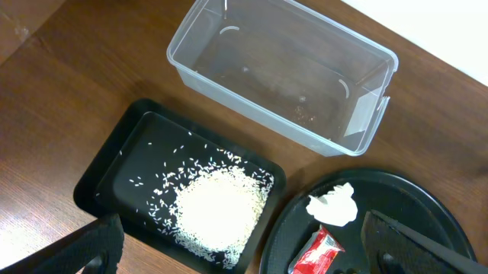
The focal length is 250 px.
- Left or right: which way must the jaws travel to line up with the white tissue near 332,208?
- Right
- How far is the fingertip position from the round tray near 386,193? Roughly is fine. Don't use digits.
- Forty-two centimetres
- How far does the arm still need to advance before the fingertips are even with the white tissue near 332,208? Roughly is fine. Don't use digits.
- Twenty-two centimetres
